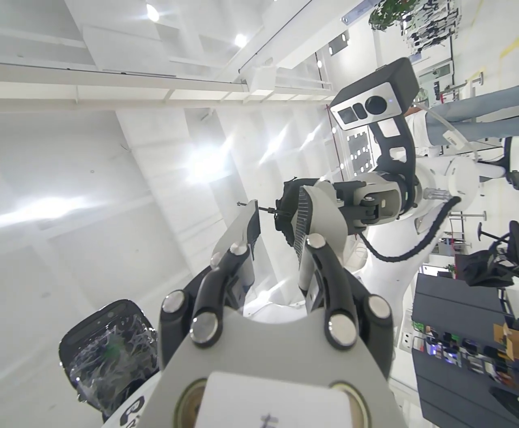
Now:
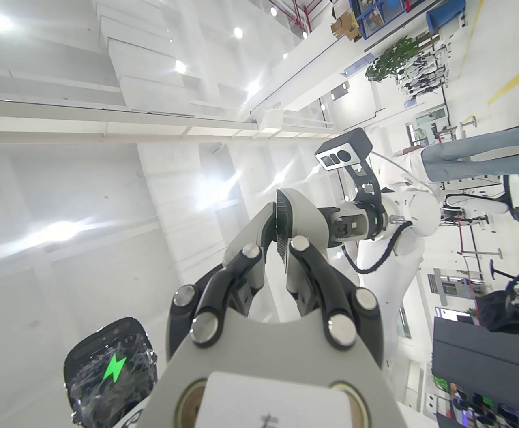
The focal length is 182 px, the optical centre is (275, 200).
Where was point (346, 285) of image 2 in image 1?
on the gripper
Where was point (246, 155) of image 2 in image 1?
[238, 122]
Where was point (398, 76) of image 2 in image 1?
[404, 24]
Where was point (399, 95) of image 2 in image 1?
[403, 48]
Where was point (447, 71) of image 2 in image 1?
[459, 17]
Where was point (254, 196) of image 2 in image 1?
[248, 167]
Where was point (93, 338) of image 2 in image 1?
[87, 322]
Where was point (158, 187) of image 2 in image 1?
[145, 159]
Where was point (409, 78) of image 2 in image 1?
[416, 27]
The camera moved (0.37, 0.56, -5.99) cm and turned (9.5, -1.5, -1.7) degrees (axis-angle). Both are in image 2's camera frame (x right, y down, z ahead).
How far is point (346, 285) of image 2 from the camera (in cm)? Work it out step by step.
Match in image 1: it moves with the camera, so can't triangulate
Depth by eye ≈ 7.5 cm
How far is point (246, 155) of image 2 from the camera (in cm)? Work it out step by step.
Match in image 1: (238, 122)
Lens distortion: small
With the camera's turn undone = (238, 122) rotated by (-9.5, 1.5, 1.7) degrees = (247, 155)
Disparity in x = 247 − 246 = 1 px, too small to triangulate
Depth by eye ≈ 593.0 cm
